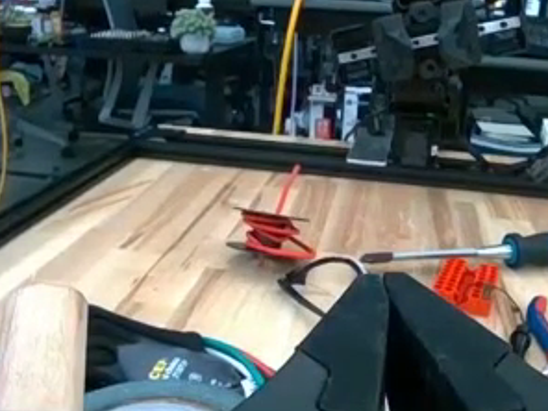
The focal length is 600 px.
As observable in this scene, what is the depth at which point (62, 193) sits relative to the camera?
25.84 inches

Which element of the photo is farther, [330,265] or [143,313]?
[330,265]

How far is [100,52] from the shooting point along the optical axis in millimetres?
2160

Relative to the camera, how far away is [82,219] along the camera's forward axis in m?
0.62

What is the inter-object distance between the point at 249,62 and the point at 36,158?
66.74 inches

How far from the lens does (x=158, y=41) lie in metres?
2.12

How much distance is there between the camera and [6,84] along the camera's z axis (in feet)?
11.10

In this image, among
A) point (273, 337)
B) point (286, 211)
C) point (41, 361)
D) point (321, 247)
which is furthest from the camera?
point (286, 211)

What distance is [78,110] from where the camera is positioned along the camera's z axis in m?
3.52

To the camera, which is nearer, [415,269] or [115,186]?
[415,269]

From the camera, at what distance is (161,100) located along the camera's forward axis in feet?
10.16

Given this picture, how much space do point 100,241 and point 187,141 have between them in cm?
31.4

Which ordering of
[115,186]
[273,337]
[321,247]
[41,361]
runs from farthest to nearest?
[115,186], [321,247], [273,337], [41,361]

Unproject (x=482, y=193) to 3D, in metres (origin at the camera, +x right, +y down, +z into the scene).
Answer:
(0.260, -0.015, 0.731)

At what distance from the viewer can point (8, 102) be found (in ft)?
11.56

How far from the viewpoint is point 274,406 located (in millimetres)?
61

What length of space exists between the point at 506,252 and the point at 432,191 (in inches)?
8.28

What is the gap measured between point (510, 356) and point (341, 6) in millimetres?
1136

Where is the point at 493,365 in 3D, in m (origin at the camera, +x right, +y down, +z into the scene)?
(0.025, 0.018, 0.068)

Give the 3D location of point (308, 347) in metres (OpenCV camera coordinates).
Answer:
(0.004, 0.018, 0.075)

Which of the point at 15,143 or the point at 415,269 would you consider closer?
the point at 415,269

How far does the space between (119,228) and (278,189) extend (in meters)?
0.20

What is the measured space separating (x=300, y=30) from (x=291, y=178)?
531 millimetres
